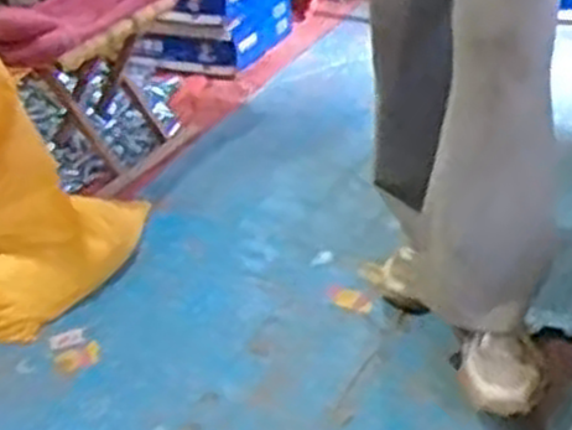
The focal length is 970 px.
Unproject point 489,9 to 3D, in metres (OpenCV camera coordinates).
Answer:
(0.239, -0.241, 1.135)

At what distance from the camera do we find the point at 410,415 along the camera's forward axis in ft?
4.303

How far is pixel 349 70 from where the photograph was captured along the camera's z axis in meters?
2.078

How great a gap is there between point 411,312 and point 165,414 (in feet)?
1.271

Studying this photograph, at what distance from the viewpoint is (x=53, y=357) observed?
1.390 metres

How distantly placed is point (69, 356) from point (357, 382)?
1.339 ft

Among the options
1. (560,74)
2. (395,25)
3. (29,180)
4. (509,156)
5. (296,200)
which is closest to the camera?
(509,156)

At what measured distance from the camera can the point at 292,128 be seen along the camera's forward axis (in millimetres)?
1916

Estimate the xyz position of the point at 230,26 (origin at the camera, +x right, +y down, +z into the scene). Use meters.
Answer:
(-0.118, -0.404, 2.063)

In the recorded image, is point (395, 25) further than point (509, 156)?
Yes

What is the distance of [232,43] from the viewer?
6.822 ft

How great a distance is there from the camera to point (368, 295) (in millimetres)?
1483

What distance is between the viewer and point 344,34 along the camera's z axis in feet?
7.533

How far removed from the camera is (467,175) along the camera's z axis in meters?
1.232

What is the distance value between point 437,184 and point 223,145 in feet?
2.263

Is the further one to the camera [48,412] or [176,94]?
[176,94]

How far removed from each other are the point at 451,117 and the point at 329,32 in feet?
3.701

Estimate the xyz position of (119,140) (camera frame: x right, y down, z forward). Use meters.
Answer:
(-0.318, -0.142, 1.839)

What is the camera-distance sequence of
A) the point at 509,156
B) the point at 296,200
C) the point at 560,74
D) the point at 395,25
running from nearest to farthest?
the point at 509,156 < the point at 395,25 < the point at 296,200 < the point at 560,74

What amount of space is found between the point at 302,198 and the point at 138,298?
0.380 m

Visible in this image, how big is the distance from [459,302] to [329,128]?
0.706m

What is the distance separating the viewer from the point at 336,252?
1.616 meters
